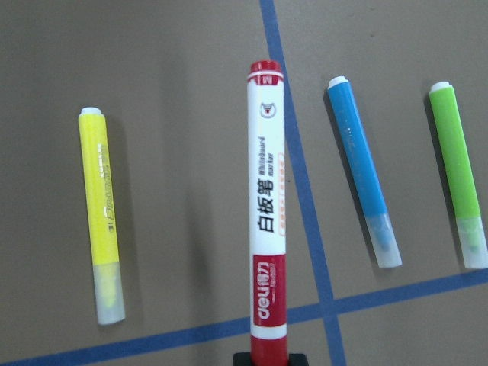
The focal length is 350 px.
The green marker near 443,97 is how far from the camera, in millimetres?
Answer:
247 mm
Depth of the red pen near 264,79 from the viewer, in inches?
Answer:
5.5 in
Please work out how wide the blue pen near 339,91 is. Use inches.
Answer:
0.6 in
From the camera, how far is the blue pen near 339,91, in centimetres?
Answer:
23.9 cm
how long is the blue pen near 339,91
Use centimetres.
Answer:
13.1 cm
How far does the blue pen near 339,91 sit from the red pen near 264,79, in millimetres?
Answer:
117 mm
